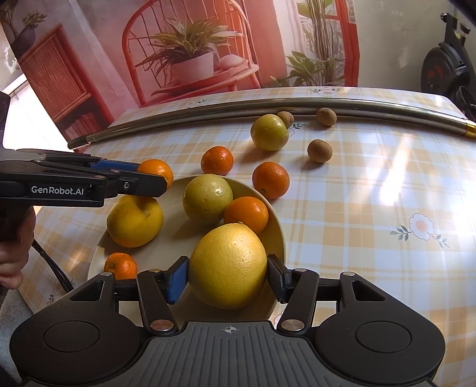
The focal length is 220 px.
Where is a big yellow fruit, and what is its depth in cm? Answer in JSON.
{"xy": [227, 266], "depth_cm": 11.4}
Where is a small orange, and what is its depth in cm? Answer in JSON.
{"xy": [248, 210], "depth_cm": 18.0}
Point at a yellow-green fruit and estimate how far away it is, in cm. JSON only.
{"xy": [270, 135], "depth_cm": 24.6}
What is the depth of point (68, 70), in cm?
45.1
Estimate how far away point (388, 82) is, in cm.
90.8
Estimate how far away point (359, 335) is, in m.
0.05
